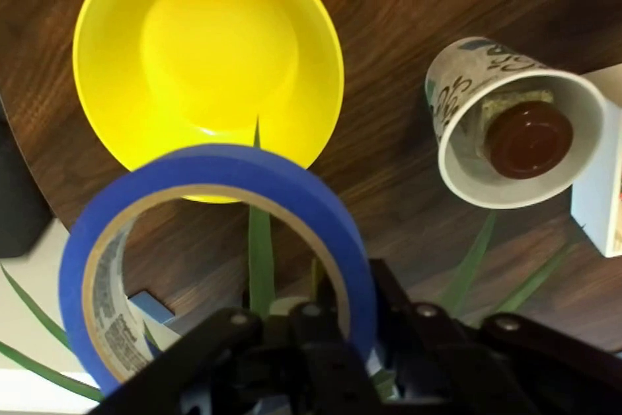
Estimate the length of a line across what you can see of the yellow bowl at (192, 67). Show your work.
True span ≈ 17.4 cm
Edge pixels: (76, 85), (343, 85)
Apparent span = 343 - 76 = 267 px
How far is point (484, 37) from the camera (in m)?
0.348
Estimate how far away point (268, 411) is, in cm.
15.3
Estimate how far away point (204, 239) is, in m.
0.486
